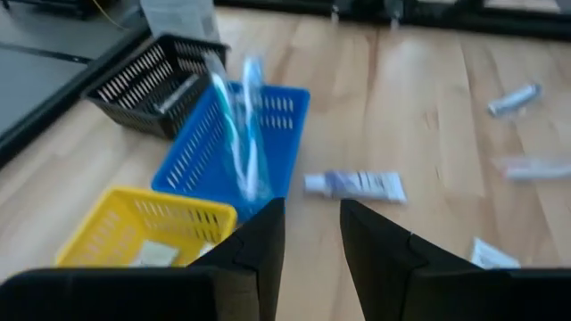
- Suppose a robot must pull the yellow bin located at (136, 217), not push it, so it ends up further off-centre in the image. Which side of the yellow bin located at (136, 217) should the gripper hold, right or left? Return JSON.
- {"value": "left"}
- In a selfie-style mirrored version of this photo, is the blue bin located at (193, 176) on the right side? Return JSON.
- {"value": "yes"}
